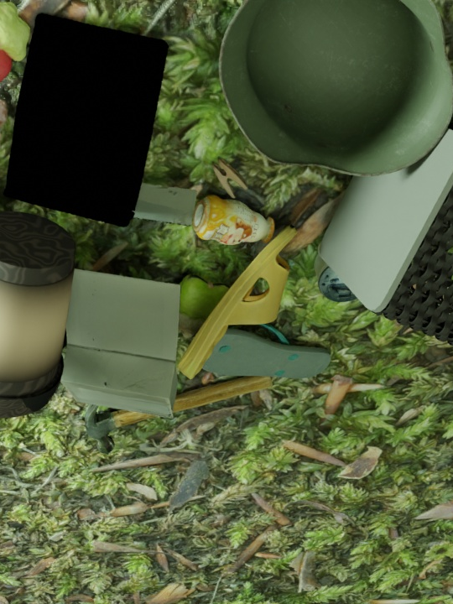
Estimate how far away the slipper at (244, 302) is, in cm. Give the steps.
Opposite edges: (295, 233), (177, 370)
Physical size parallel to the image plane ≈ 25.7 cm
Apparent size = √((295 - 177)² + (370 - 233)²) = 181 px
Focal length ≈ 770 px
Depth = focal length × physical size / apparent size = 770 × 25.7 / 181 = 109.3 cm
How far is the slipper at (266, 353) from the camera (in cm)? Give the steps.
Opposite edges: (212, 351), (330, 355)
Physical size parallel to the image plane ≈ 19.1 cm
Apparent size = √((330 - 212)² + (355 - 351)²) = 118 px
Depth = focal length × physical size / apparent size = 770 × 19.1 / 118 = 124.6 cm
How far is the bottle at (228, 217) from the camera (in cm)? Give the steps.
Opposite edges: (193, 214), (274, 230)
Physical size parallel to the image plane ≈ 11.5 cm
Apparent size = √((274 - 193)² + (230 - 214)²) = 83 px
Depth = focal length × physical size / apparent size = 770 × 11.5 / 83 = 106.7 cm
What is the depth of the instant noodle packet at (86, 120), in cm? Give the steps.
Opposite edges: (106, 28), (65, 213)
Physical size parallel to the image plane ≈ 23.0 cm
Apparent size = √((106 - 65)² + (213 - 28)²) = 189 px
Depth = focal length × physical size / apparent size = 770 × 23.0 / 189 = 93.7 cm
